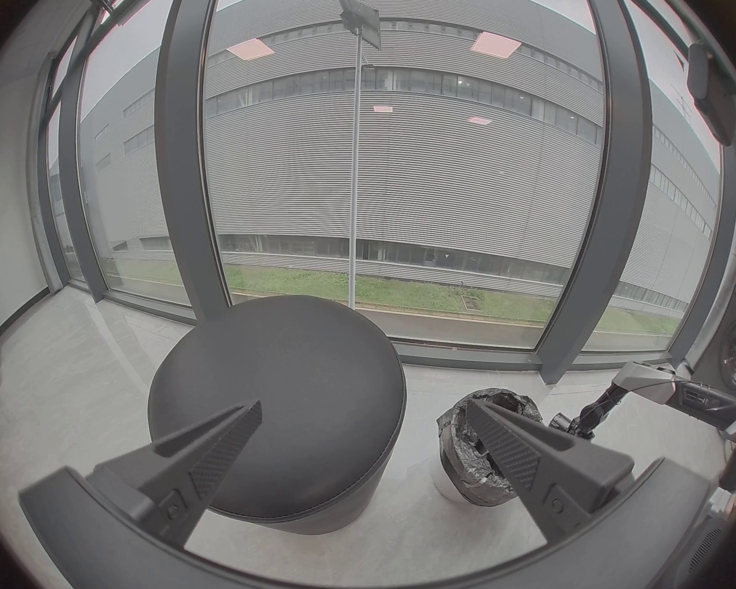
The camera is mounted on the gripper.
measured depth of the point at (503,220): 604 millimetres
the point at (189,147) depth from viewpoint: 510 millimetres
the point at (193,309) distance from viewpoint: 719 millimetres
